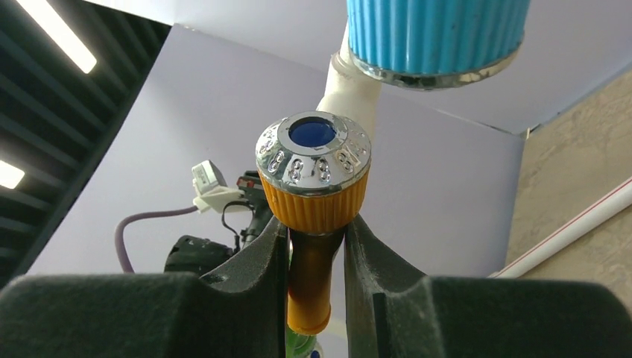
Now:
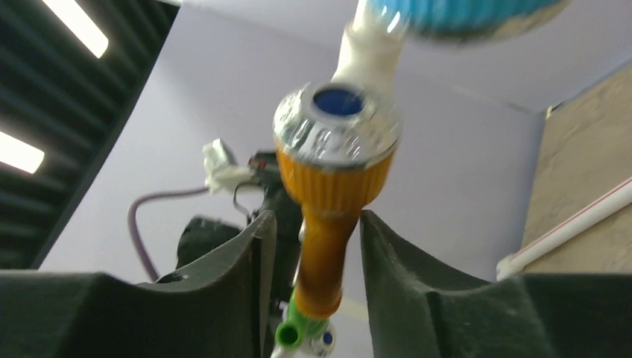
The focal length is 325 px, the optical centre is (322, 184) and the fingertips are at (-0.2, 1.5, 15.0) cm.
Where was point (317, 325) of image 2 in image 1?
[305, 342]
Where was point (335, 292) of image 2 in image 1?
[323, 309]
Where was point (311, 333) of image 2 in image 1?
[298, 351]
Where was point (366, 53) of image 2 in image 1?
[350, 82]
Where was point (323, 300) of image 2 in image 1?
[311, 316]
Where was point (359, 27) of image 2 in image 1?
[346, 57]
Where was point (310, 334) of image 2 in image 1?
[298, 352]
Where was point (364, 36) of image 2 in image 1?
[348, 67]
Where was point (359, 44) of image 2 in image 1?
[344, 74]
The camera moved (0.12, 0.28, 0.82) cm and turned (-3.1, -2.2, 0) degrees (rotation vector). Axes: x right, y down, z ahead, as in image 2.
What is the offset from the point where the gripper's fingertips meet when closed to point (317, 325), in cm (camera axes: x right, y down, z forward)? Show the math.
Match in image 1: (305, 342)
Lens distortion: small
With the camera's turn undone = (305, 342) rotated by (3.1, 2.2, 0) degrees = (318, 321)
Disparity in y = 321 - 325 = -4 px, too small to triangulate
Depth ≈ 27.1 cm
Right of the camera = (x - centre x) * depth / focal length = (317 - 322) * 27.1 / 325 = -0.4 cm
Down from the camera = (y - centre y) * depth / focal length = (325 - 184) * 27.1 / 325 = 11.8 cm
Offset = (right, down, depth) - fingertips = (-0.4, 11.8, 27.1) - (-0.2, 1.5, 15.0) = (-0.2, 10.3, 12.1) cm
Would closing now pinch that exact spot? no
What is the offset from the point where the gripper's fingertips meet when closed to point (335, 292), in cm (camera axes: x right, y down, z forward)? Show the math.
Match in image 1: (323, 309)
Lens distortion: small
With the camera's turn undone = (323, 309) rotated by (3.1, 2.2, 0) degrees = (335, 289)
Disparity in y = 289 - 292 = -3 px, too small to triangulate
Depth ≈ 13.1 cm
Right of the camera = (x - centre x) * depth / focal length = (335 - 322) * 13.1 / 325 = 0.5 cm
Down from the camera = (y - centre y) * depth / focal length = (292 - 184) * 13.1 / 325 = 4.4 cm
Offset = (right, down, depth) - fingertips = (0.5, 4.4, 13.1) - (-0.2, 1.5, 15.0) = (0.7, 2.9, -1.9) cm
Would closing now pinch that exact spot? maybe
